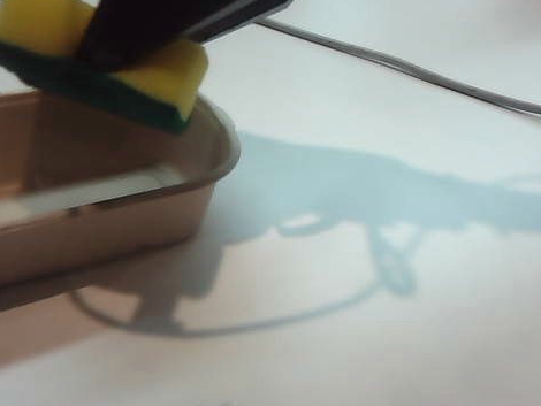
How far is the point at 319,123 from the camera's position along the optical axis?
37.4 cm

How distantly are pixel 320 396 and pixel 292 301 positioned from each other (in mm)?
49

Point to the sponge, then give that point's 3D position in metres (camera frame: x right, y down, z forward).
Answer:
(43, 23), at (-0.074, -0.058, 0.172)

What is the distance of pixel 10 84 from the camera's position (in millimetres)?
379

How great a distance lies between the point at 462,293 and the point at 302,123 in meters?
0.168

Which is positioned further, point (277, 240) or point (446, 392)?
point (277, 240)

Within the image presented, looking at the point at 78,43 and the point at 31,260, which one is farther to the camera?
the point at 31,260

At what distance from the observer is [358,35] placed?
1.651 feet

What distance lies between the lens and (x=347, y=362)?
222 mm

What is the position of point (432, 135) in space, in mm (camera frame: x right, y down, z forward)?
(114, -48, 374)

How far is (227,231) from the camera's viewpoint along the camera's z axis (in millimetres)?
279

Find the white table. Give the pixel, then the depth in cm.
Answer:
(371, 385), 21.4 cm

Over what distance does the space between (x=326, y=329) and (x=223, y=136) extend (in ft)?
0.355

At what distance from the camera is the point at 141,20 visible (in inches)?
6.68

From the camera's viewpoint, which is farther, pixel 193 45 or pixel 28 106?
pixel 28 106

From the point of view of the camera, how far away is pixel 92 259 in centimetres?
24.6

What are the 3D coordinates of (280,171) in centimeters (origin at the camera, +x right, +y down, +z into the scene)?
(0.6, -1.9, 32.5)

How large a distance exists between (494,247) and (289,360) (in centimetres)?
13.9

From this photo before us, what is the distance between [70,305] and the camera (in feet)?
0.763
